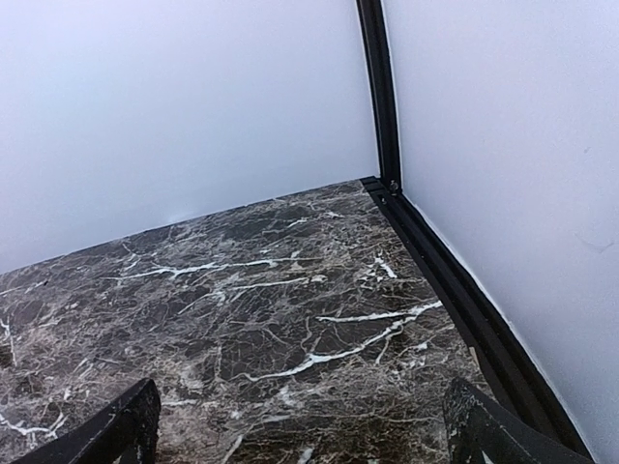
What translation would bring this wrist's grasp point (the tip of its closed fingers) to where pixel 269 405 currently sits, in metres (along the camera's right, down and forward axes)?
(-0.025, 0.083, 0.140)

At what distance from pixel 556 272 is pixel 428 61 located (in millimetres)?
275

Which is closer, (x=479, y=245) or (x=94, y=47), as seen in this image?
(x=479, y=245)

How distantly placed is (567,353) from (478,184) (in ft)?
0.630

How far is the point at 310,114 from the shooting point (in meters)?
0.508

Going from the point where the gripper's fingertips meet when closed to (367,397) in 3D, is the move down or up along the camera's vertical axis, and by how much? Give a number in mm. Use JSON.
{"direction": "down", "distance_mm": 72}

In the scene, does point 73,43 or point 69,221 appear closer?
point 73,43

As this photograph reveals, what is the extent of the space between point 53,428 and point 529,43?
527 mm

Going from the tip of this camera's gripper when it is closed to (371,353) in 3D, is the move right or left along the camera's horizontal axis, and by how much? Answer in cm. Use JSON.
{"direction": "right", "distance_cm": 5.8}

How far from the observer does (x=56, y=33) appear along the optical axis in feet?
1.204

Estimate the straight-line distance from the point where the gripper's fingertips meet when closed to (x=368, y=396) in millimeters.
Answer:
157

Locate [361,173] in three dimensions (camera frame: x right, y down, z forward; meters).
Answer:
(0.107, -0.104, 0.571)

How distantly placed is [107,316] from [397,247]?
14.20 inches

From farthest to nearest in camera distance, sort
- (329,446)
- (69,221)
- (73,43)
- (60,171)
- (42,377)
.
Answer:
(69,221), (60,171), (73,43), (42,377), (329,446)

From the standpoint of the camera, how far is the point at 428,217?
470 millimetres

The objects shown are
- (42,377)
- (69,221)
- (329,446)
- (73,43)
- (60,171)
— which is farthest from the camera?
(69,221)

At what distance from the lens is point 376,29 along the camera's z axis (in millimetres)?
427

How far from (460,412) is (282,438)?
6.67 inches

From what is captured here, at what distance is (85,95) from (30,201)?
253 millimetres

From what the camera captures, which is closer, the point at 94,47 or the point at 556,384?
the point at 556,384

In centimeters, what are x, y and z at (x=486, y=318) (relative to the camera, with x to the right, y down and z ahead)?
(17.6, 8.2, 27.3)

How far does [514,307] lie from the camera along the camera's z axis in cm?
27.8

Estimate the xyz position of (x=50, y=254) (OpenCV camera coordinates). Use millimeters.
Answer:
(-527, 47, 561)

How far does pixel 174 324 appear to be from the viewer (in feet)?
1.080

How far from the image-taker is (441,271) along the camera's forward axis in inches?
13.63

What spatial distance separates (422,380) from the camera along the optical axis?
224 mm

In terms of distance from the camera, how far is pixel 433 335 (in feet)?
0.840
